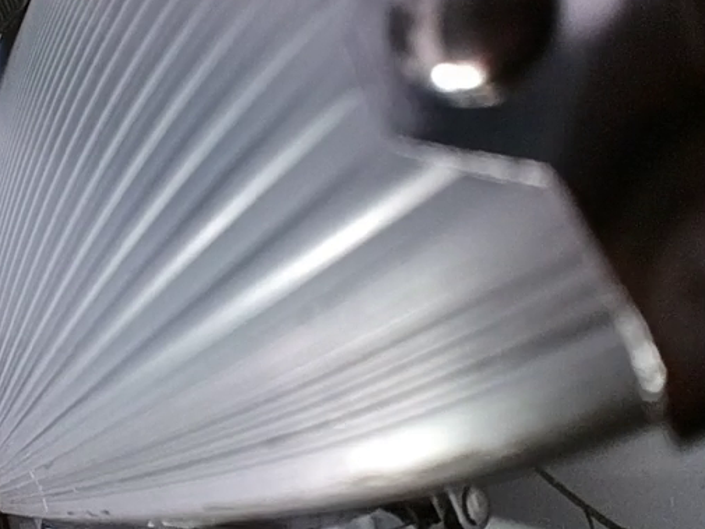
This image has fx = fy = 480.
Find the distance between the spot at pixel (x=559, y=505) and the camera. Round it.
Answer: 3 inches.
What's the camera depth reading for the spot at pixel (x=497, y=519)? Round it.
Answer: 3 inches.
Which is farther out, the spot at pixel (x=670, y=489) or the spot at pixel (x=24, y=16)?
Answer: The spot at pixel (x=24, y=16).
